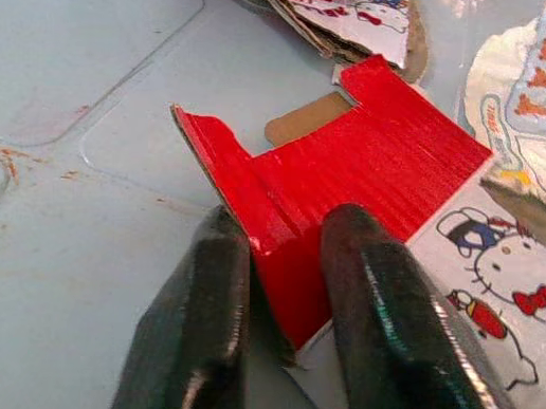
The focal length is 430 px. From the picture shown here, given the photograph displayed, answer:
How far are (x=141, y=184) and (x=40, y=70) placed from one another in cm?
5.2

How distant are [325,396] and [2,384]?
5.9 centimetres

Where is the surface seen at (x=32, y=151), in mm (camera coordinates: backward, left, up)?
(-105, 61, 13)

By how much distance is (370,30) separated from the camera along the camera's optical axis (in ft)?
0.576

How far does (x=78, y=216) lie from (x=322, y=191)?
0.198ft

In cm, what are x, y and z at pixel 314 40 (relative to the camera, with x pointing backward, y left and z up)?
(-16.7, -1.6, 6.4)

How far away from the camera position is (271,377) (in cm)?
8.3

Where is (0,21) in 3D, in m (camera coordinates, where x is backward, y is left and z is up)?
(-0.131, 0.087, 0.059)

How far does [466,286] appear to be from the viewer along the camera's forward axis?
0.105 metres

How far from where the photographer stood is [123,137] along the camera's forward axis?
11.6 cm

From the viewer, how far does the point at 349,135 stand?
13.0 centimetres

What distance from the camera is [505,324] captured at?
10.0cm

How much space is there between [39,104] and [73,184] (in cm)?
3.1

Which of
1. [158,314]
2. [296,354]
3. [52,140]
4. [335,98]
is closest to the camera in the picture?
[158,314]

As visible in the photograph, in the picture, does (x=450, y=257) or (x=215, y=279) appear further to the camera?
(x=450, y=257)

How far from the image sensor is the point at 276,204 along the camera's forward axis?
101mm

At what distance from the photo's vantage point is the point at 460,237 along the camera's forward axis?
4.52 inches

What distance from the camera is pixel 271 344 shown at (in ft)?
0.286

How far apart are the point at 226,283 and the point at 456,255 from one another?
70mm

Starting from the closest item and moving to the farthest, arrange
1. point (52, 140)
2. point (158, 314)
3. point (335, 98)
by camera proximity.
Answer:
point (158, 314) → point (52, 140) → point (335, 98)

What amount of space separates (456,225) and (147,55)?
0.109 meters

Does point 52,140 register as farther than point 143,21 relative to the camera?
No
